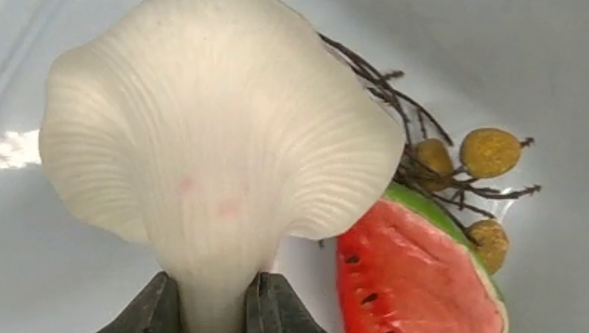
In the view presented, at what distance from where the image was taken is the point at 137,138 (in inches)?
5.36

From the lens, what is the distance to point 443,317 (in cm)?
23.8

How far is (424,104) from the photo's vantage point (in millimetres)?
285

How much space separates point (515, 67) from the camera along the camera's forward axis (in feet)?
0.82

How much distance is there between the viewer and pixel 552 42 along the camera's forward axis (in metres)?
0.23

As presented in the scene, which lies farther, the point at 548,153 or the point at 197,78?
the point at 548,153

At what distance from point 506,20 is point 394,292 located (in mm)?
103

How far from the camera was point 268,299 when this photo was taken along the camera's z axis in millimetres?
118

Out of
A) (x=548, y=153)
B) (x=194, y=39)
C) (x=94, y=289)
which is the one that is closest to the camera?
(x=194, y=39)

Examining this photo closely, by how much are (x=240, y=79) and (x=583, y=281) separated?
18.7 cm

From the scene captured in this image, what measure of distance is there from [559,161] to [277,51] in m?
0.18

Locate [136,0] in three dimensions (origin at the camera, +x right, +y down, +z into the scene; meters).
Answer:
(-0.063, -0.065, 0.255)

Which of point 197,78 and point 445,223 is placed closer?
point 197,78

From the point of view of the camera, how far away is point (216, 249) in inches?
5.25

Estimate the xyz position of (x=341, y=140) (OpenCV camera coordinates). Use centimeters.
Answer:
(1.0, -0.6, 14.4)

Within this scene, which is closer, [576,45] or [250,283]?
[250,283]

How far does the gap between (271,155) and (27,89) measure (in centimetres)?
14.3

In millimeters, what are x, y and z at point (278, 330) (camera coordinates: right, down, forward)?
(-3, 26, 101)

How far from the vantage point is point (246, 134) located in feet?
0.44

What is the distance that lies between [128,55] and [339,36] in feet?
0.51

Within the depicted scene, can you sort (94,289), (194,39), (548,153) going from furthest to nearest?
1. (548,153)
2. (94,289)
3. (194,39)

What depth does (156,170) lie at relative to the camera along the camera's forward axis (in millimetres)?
135

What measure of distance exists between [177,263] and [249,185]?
22 millimetres
